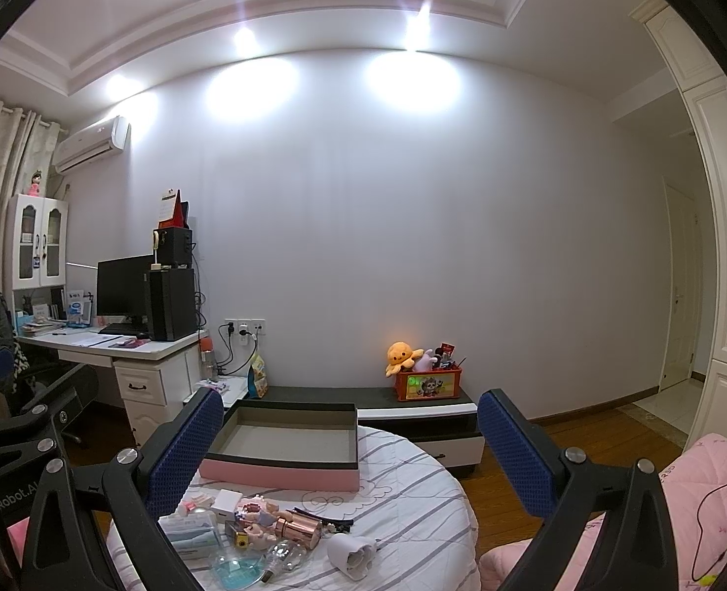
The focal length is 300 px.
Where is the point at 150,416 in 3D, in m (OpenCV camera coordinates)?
(-0.987, 0.560, 1.082)

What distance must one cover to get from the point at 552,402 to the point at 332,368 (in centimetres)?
151.2

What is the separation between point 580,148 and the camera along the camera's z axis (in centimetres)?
160.3

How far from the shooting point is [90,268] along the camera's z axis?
5.073ft

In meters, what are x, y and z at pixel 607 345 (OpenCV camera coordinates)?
(1.814, 0.349, 1.688)

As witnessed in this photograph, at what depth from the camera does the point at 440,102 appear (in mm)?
1565

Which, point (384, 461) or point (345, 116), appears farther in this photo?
point (345, 116)

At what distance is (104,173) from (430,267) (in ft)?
7.848

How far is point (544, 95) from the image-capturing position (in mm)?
1575

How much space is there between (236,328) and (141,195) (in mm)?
1133

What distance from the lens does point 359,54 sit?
4.999 feet

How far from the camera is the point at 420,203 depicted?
1.595m

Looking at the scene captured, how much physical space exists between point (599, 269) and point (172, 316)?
2.634 metres

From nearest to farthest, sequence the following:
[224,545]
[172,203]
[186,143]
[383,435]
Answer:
[224,545] → [383,435] → [172,203] → [186,143]

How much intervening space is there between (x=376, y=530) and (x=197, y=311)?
5.256 ft

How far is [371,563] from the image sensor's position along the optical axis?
0.257 m

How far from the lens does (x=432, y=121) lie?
61.85 inches

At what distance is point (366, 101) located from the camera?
5.089ft

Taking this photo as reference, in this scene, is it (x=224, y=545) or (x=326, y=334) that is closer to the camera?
(x=224, y=545)

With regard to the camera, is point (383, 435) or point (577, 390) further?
point (577, 390)

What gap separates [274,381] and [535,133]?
2291mm

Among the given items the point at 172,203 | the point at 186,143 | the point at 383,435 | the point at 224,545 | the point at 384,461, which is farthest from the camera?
the point at 186,143

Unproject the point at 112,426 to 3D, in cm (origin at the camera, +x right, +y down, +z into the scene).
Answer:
(-177.7, 92.1, 145.7)
